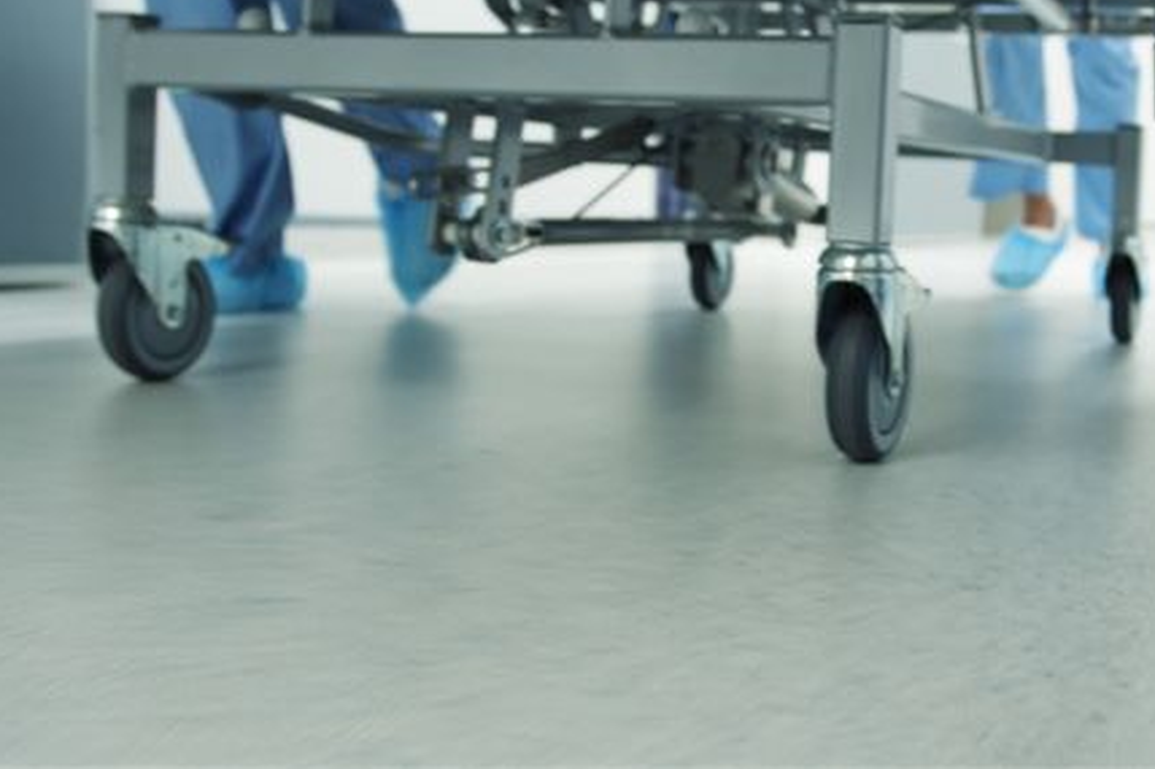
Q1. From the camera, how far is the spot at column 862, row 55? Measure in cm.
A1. Roughly 186.6 centimeters

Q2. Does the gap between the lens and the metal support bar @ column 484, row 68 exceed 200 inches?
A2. No

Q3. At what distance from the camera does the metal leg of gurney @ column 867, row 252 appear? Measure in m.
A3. Roughly 1.871 meters

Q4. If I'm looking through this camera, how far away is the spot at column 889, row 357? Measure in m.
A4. Roughly 1.877 meters

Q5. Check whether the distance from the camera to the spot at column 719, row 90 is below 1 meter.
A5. No

